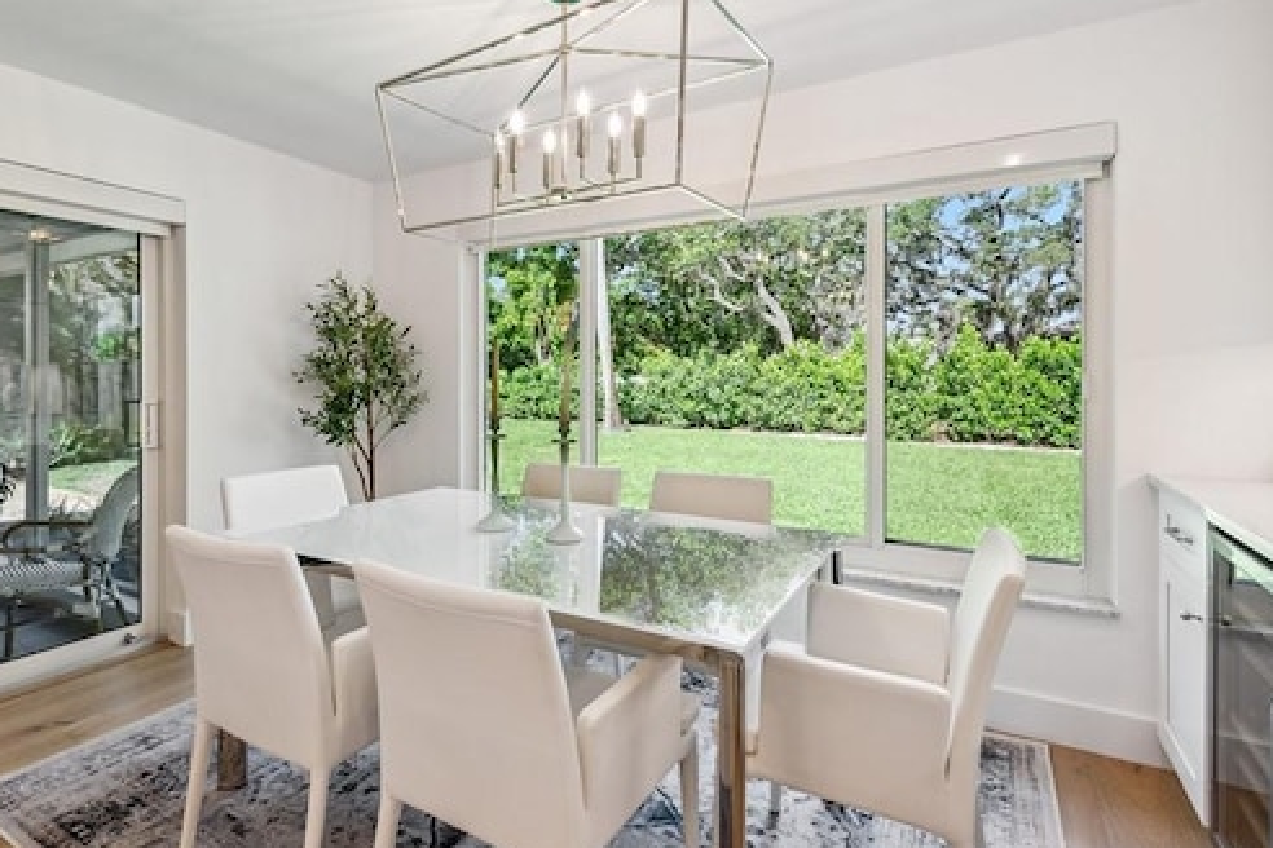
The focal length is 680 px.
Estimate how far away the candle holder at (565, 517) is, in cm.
209.4
